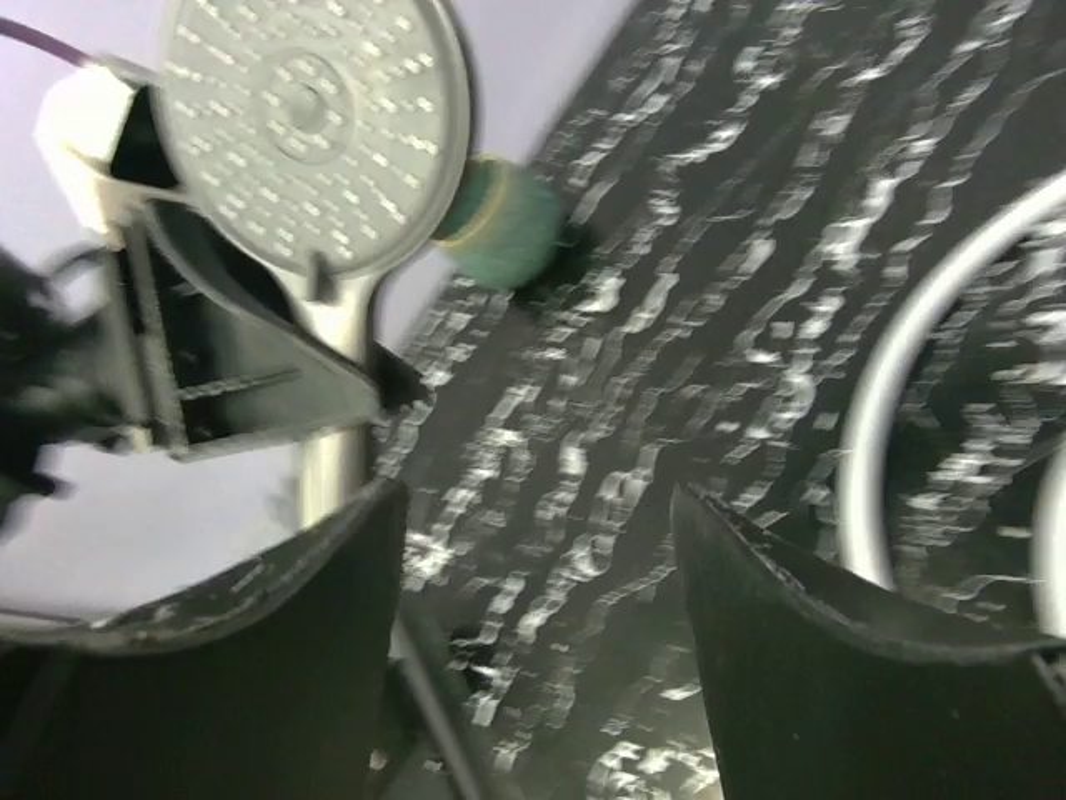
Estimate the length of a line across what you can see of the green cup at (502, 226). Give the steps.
Physical span ≈ 10.5 cm
Opposite edges: (477, 282), (528, 170)
Apparent span = √((528 - 477)² + (282 - 170)²) = 123 px
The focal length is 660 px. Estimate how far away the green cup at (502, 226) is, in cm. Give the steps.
Distance = focal length × physical span / apparent span = 660 × 10.5 / 123 = 56.3 cm
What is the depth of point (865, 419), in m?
0.326
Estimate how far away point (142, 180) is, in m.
0.263
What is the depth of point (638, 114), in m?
0.577
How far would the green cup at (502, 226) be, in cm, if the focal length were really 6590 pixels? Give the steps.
Distance = focal length × physical span / apparent span = 6590 × 10.5 / 123 = 562.6 cm
